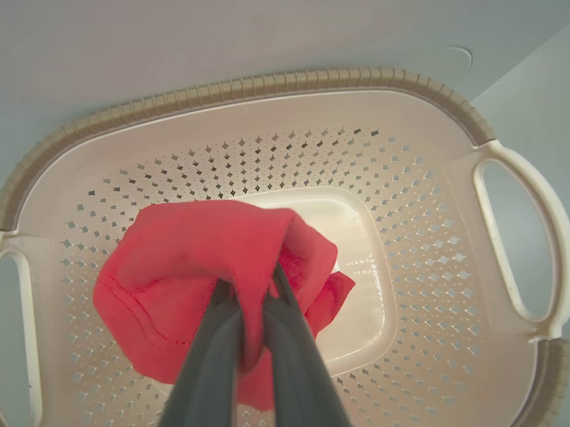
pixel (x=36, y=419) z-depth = 142 millimeters
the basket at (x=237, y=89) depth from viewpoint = 161 millimeters
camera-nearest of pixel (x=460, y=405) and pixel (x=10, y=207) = pixel (x=10, y=207)
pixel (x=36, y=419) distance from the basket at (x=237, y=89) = 198 millimeters
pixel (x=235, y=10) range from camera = 120 millimeters
